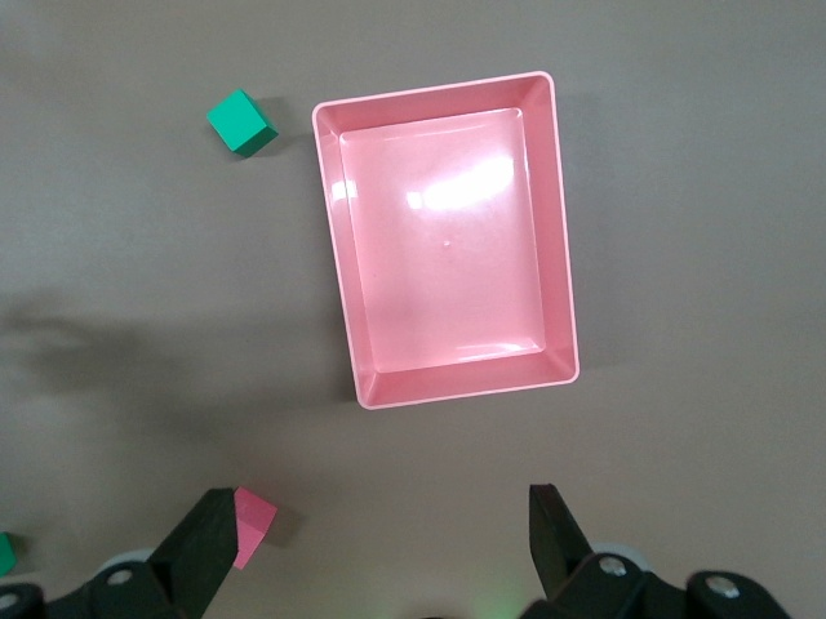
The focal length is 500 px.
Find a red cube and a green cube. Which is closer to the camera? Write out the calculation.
Red cube: pixel (254, 520), depth ≈ 63.8 cm
Green cube: pixel (240, 123), depth ≈ 54.0 cm
Comparison: 54.0 < 63.8
Closer to the camera: green cube
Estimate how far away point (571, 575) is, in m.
0.11
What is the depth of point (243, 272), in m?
0.62
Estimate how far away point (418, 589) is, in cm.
68.8
